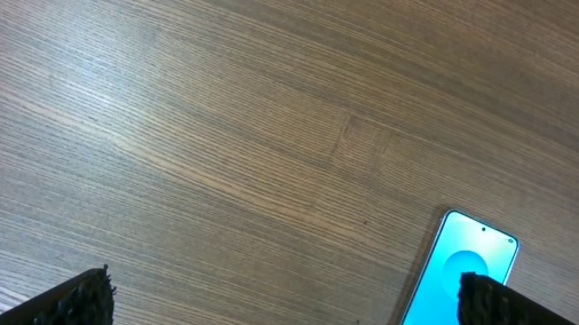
What's the depth of the point at 478,207 in this frame?

The camera is 0.314 m from the point at 478,207.

Where along the depth axis is the point at 105,244, counting from the camera?

Looks like 0.280 m.

Less than 0.6 m from the camera: is that where the point at 248,46 is? Answer yes or no.

Yes.

From the camera, how far is the point at 309,193?

The point at 309,193 sits about 0.299 m away.

